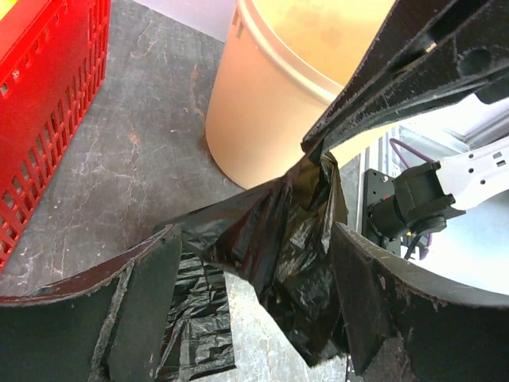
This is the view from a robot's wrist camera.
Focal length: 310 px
The trash bin @ (292,53) lies roughly 16.5 cm from the fingertips.
Measured from the fingertips, the trash bag @ (266,235) is 2.9 cm away.
